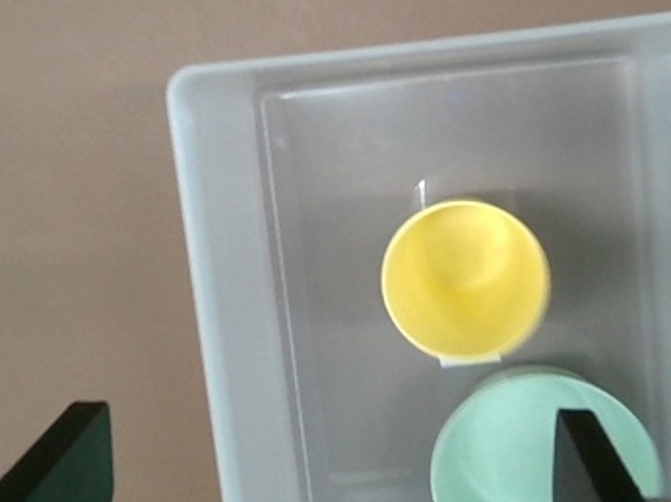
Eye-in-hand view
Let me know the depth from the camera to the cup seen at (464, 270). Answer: It's roughly 40.2 cm from the lens.
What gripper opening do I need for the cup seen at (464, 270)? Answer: Close to 7.7 cm.
